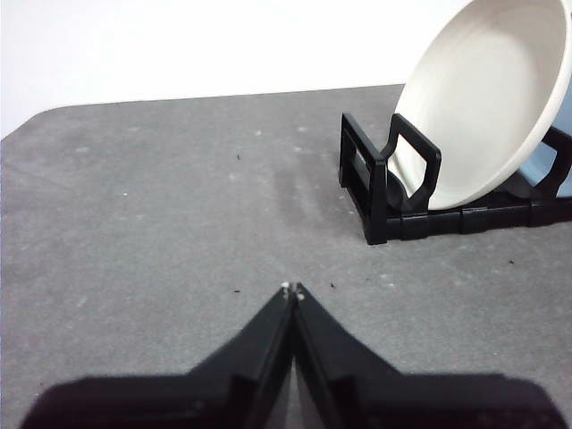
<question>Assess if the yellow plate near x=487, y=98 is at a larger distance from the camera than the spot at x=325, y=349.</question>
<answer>yep</answer>
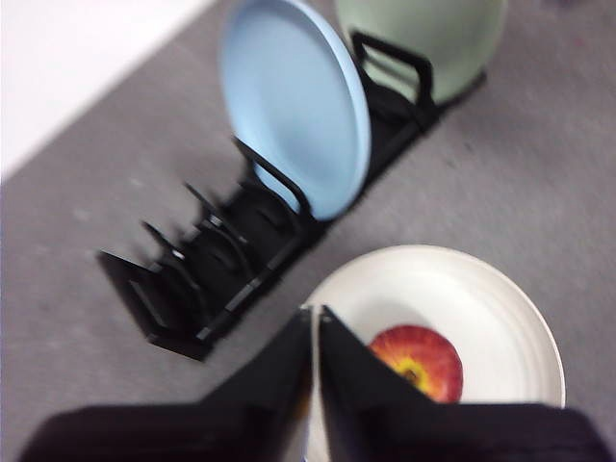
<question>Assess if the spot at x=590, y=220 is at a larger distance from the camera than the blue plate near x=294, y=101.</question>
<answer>nope</answer>
